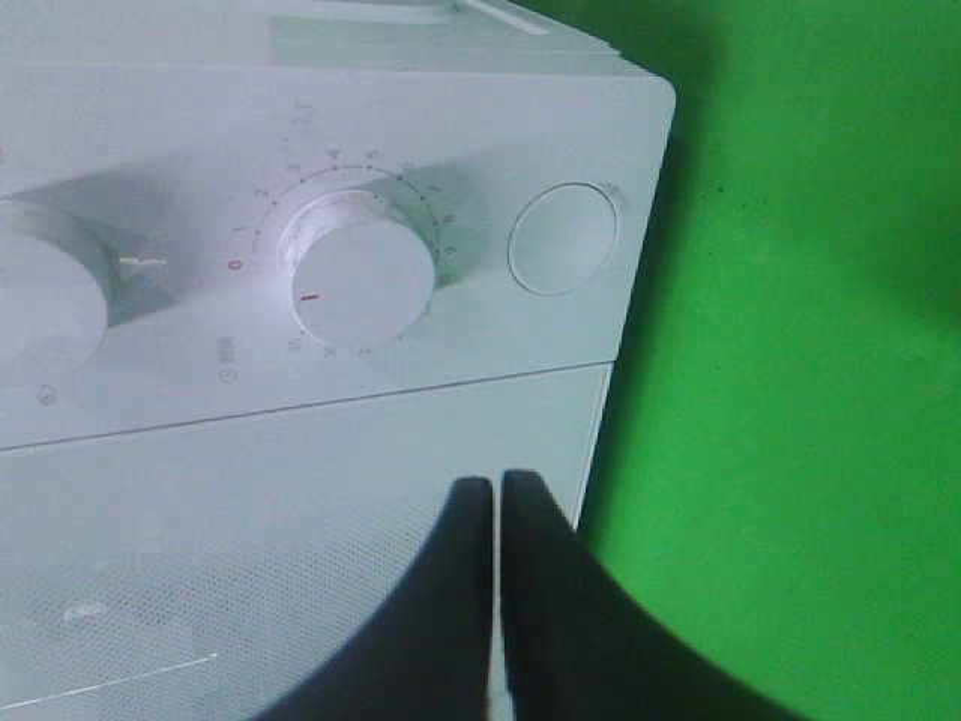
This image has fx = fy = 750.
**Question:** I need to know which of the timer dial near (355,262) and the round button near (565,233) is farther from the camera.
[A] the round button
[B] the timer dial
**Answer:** [A] the round button

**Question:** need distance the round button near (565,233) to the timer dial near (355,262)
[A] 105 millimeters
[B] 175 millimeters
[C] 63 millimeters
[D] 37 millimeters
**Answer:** [C] 63 millimeters

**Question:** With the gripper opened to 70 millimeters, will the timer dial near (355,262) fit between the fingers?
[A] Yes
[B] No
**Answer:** [A] Yes

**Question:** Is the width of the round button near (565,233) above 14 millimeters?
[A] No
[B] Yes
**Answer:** [B] Yes

